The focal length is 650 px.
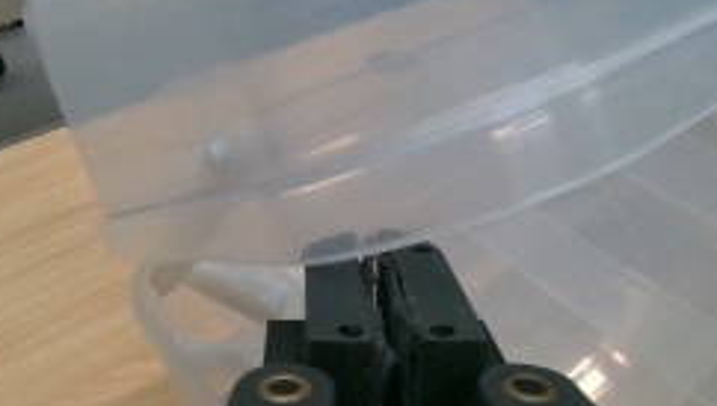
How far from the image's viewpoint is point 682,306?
33.4 centimetres

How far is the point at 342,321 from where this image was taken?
85mm

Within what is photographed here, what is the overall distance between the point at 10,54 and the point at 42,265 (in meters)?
1.785

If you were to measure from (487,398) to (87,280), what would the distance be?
0.327 metres

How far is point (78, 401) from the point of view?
0.948ft

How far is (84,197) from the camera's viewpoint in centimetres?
41.1

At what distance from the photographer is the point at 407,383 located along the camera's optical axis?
82 millimetres

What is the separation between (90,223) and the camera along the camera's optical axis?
1.280 feet

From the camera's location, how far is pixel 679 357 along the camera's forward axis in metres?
0.309

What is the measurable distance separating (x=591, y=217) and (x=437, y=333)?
32.5 cm

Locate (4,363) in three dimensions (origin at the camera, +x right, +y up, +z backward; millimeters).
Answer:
(-179, -80, -304)

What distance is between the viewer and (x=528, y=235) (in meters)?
0.369

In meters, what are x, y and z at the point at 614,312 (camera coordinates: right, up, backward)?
(0.126, -0.055, -0.329)

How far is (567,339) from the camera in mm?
313

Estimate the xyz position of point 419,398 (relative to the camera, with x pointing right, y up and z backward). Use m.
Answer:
(0.007, -0.025, -0.081)
